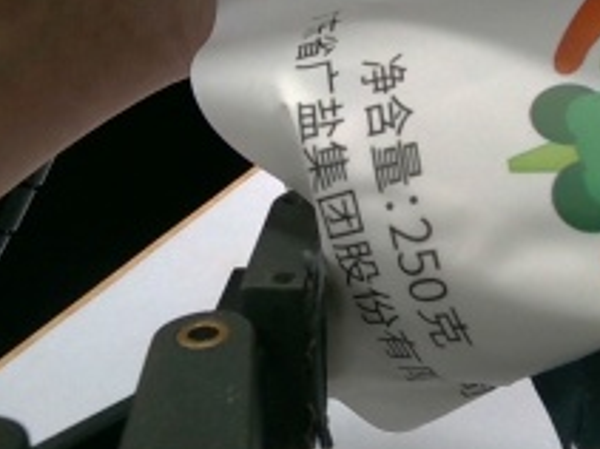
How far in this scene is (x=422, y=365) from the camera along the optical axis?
0.273 ft

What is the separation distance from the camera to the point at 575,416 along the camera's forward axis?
0.081 meters

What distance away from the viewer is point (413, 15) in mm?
78

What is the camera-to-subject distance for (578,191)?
68 millimetres

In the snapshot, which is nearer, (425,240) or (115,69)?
(425,240)

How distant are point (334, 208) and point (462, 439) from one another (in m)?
0.172

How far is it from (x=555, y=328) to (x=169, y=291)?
0.345 meters

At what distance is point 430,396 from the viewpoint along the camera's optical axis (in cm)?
9.1

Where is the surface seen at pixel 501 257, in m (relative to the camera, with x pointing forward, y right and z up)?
(0.071, 0.024, -0.004)

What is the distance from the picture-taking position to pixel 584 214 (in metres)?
0.067

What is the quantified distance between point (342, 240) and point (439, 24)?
30 mm

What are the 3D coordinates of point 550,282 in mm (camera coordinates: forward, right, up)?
(69, 29, -7)

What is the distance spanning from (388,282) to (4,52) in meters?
0.103

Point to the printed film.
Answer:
(564, 112)

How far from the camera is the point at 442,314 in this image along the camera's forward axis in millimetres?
76

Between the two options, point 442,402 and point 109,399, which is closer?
point 442,402

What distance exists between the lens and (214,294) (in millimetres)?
374
